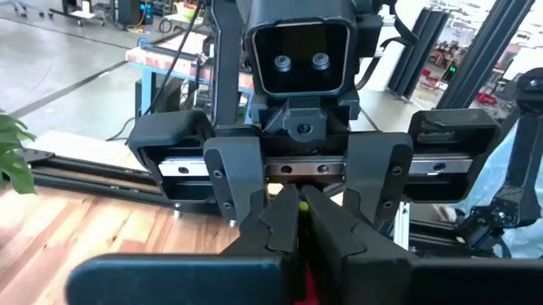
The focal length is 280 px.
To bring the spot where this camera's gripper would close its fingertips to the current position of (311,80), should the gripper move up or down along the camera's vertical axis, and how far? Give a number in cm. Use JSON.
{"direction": "up", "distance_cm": 5.7}

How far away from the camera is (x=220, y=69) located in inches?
17.94

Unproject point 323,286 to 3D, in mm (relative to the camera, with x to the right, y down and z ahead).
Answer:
(14, 37, 76)

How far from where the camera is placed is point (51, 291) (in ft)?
1.163

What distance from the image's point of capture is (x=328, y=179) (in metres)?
0.154

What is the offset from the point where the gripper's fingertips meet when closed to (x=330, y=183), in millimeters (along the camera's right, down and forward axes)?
(23, -2, 49)

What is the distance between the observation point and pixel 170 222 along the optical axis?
49.9cm

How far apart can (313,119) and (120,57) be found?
15.418ft

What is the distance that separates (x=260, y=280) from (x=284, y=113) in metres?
0.118

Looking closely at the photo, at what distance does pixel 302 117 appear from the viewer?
14.0cm

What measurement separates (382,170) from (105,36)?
5.609m

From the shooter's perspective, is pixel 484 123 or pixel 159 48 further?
pixel 159 48

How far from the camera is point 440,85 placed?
463.2cm

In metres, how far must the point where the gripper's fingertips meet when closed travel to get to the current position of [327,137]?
0.053

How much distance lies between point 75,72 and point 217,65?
360.1 centimetres

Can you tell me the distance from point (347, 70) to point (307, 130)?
3.5cm

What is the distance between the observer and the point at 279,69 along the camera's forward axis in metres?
0.134

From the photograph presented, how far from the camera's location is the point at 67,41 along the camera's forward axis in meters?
4.022

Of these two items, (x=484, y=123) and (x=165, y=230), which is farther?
(x=165, y=230)

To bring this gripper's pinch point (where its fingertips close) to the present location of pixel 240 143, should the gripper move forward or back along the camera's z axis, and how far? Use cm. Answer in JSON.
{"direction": "forward", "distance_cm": 2.4}

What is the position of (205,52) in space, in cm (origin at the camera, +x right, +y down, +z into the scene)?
(-33.2, -50.3, 135.0)

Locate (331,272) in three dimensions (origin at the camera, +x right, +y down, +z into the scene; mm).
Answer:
(15, 30, 69)

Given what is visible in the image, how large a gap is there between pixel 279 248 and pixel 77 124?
9.154 ft

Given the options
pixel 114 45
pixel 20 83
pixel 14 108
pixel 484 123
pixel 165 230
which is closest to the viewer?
pixel 484 123

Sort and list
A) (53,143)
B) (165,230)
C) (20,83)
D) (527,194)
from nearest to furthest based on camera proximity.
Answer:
1. (165,230)
2. (527,194)
3. (53,143)
4. (20,83)

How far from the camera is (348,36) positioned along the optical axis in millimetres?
122

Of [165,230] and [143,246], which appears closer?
[143,246]
